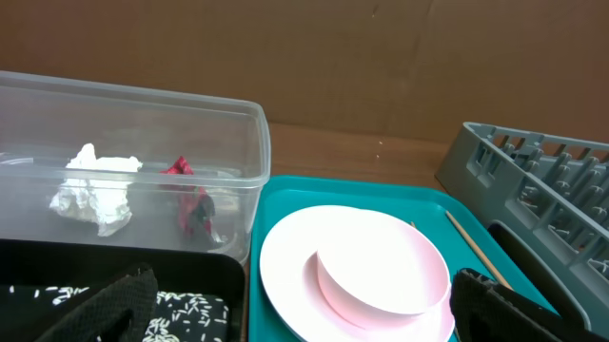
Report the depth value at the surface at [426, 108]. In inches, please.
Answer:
About 25.6 inches from the camera.
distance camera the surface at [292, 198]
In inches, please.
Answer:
Looks like 16.1 inches.
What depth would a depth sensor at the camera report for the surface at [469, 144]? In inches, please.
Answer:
Maybe 18.9 inches.
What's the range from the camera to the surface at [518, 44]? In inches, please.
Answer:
The depth is 23.8 inches.
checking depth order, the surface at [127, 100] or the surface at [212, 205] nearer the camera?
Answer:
The surface at [212, 205] is closer to the camera.
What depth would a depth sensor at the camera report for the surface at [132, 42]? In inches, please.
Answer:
Looks like 20.2 inches.
